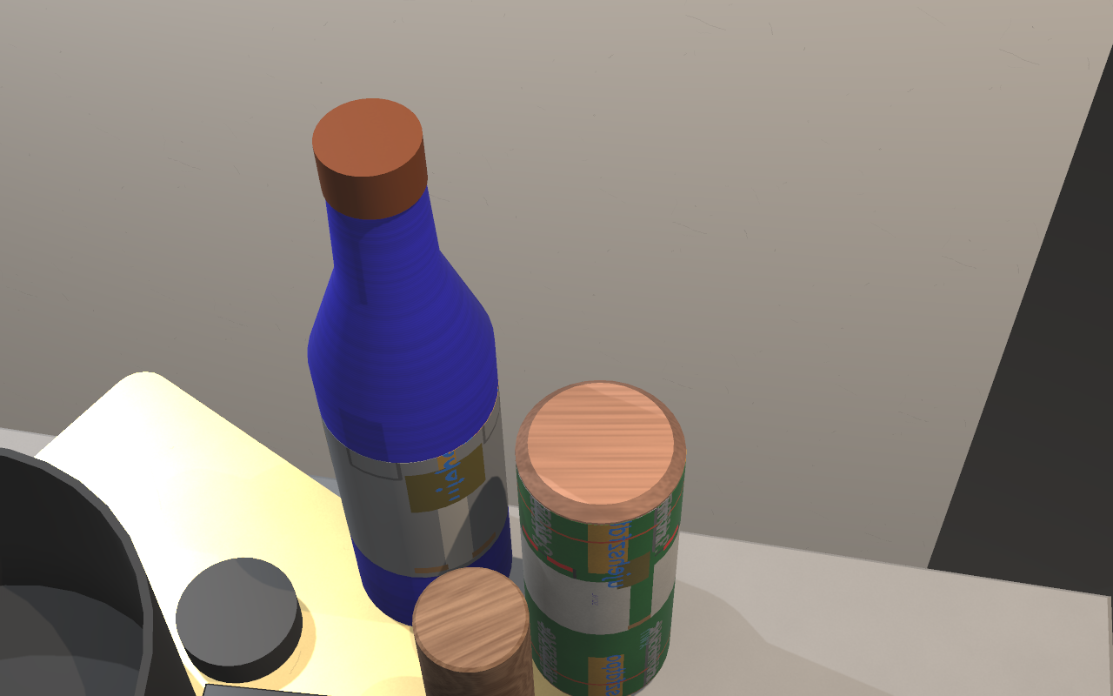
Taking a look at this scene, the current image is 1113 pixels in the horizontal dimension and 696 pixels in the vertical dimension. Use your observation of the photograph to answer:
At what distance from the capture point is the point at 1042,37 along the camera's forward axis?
779 mm

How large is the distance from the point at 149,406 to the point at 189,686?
14.5 cm

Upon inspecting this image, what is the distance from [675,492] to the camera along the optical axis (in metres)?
0.468

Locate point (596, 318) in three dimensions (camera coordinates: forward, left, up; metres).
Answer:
(1.030, -0.027, 0.020)

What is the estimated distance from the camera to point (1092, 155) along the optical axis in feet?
5.381

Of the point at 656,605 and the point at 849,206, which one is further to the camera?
the point at 849,206

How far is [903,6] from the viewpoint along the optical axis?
780 millimetres

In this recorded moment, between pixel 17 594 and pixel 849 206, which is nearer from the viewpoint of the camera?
pixel 17 594

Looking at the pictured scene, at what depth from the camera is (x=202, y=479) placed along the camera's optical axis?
2.047 feet

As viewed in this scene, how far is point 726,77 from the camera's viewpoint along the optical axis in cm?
83.9

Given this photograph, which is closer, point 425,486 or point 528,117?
point 425,486

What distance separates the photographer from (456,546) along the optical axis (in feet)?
1.766

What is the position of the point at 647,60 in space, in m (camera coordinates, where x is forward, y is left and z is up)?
(0.840, -0.050, 0.158)

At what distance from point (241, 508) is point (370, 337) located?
0.616 feet

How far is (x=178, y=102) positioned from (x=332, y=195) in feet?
1.827

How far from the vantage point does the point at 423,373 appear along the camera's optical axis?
464 mm

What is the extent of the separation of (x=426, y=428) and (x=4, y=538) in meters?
0.190
